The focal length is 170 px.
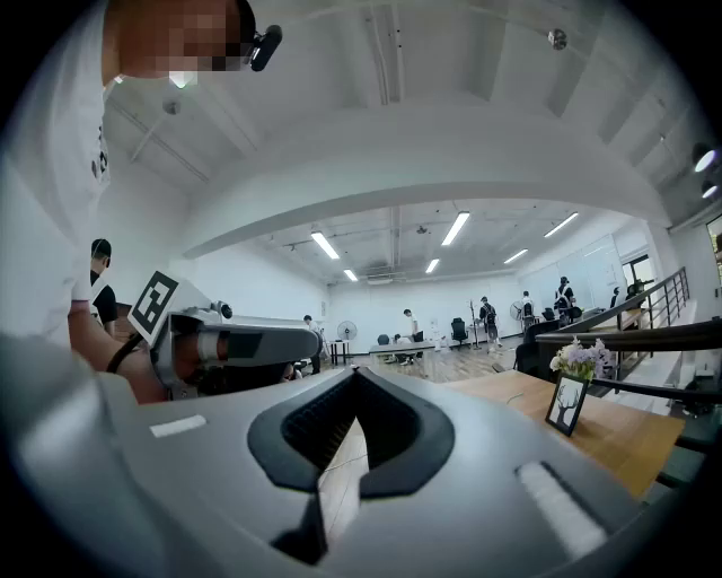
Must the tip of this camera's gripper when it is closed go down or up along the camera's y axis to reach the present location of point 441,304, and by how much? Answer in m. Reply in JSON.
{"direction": "down", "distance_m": 0.534}

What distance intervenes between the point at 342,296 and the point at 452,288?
12.783ft

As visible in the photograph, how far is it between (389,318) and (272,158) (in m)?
5.30

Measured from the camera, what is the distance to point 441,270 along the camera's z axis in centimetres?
544.5

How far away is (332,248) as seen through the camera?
3.56m

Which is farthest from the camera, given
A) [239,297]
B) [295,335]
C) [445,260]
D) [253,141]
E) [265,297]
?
[445,260]

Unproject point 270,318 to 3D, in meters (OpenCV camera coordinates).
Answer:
(-2.034, 0.721, 3.546)

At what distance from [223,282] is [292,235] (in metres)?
1.72

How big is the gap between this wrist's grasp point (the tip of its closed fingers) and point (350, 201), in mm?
1362

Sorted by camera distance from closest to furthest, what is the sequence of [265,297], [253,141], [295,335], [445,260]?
[295,335] → [253,141] → [265,297] → [445,260]

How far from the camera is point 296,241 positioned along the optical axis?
3.74m

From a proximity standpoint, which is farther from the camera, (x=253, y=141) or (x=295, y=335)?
(x=253, y=141)

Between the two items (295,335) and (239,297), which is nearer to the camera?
(295,335)

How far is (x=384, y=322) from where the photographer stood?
5.73m

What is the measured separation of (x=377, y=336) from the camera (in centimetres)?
570.3

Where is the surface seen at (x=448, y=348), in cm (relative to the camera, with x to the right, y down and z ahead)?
(297.3, 207.7, 521.9)

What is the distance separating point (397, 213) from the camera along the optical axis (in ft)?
11.04

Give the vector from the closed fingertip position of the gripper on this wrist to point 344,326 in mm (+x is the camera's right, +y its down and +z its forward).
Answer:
(-556, 1358, 5810)

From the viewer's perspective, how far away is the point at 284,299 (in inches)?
161.75

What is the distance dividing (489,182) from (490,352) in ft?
16.34

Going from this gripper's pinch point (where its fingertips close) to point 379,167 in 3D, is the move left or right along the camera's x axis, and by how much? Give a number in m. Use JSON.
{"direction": "right", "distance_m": 0.157}

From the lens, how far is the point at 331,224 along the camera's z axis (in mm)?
3523

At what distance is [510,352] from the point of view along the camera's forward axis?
359.2 cm

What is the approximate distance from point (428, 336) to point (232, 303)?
5.53 metres

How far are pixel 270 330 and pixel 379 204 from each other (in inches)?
55.29

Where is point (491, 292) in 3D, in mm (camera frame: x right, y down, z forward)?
(4525, 209, 5061)

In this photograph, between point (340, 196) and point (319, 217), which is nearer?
point (340, 196)
